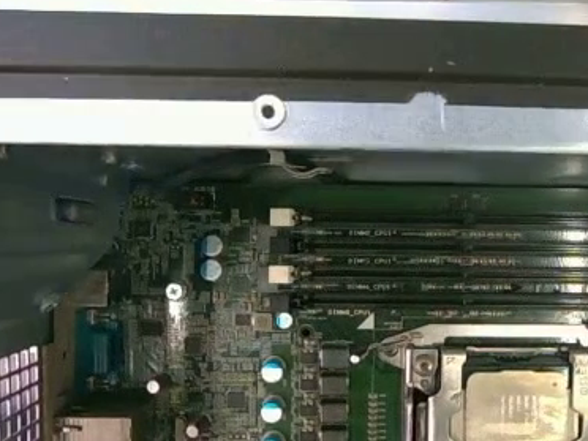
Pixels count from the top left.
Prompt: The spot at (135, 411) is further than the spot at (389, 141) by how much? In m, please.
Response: The gap is 0.130 meters.

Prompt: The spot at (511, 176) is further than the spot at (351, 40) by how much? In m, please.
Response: The gap is 0.131 meters.

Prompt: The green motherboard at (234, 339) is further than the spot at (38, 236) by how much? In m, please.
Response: The gap is 0.094 meters.

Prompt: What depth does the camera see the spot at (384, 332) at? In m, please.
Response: Maybe 0.240 meters.

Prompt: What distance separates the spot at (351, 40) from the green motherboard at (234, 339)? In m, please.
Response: ~0.172 meters

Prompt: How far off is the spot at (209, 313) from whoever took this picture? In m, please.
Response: It's roughly 0.244 meters from the lens.

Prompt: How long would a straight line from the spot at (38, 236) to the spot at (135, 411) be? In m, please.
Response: Best guess: 0.095 meters.

